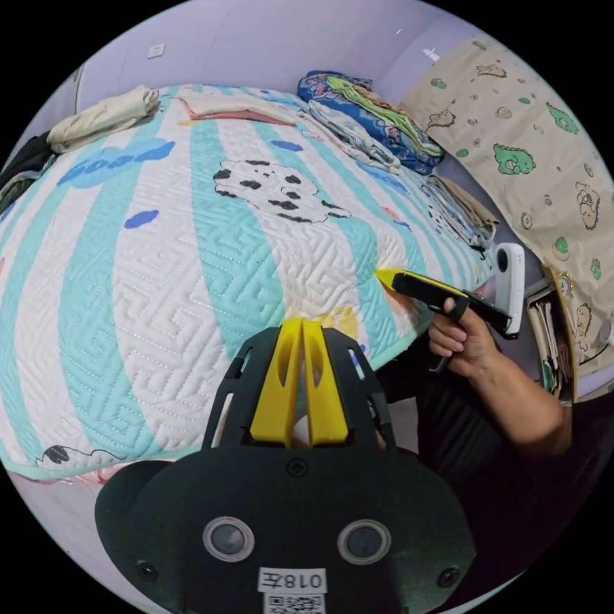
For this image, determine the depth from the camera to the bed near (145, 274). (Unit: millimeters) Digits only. 179
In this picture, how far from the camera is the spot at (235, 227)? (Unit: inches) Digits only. 10.0
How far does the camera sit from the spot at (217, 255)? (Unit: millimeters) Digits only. 225
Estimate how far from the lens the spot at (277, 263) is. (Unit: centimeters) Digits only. 25.3
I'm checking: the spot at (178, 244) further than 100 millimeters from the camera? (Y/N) Y.
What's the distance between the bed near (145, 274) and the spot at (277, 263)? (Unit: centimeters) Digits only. 17.2
